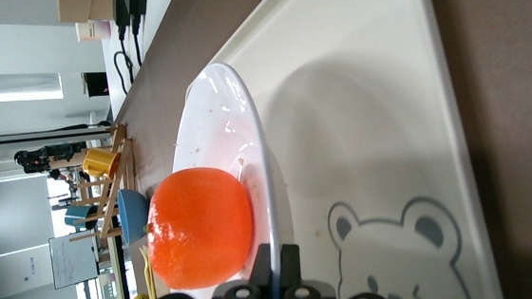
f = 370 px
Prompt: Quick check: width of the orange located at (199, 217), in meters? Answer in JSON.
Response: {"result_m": 0.056}

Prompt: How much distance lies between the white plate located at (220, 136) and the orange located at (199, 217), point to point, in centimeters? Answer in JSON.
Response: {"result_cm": 6.3}

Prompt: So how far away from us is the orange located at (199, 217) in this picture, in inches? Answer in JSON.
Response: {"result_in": 7.8}

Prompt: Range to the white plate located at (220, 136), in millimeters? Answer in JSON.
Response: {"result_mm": 244}

